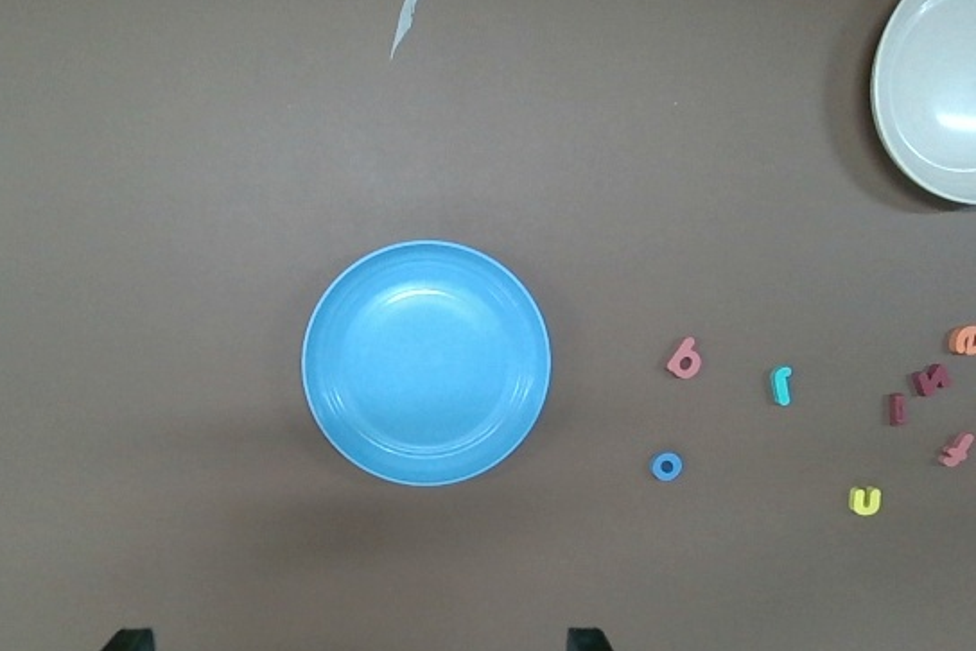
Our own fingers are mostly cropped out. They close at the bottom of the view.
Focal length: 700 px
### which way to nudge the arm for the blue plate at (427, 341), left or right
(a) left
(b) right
b

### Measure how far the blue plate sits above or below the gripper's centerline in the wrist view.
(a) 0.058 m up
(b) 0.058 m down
a

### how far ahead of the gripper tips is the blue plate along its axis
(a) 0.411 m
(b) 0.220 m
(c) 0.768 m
a

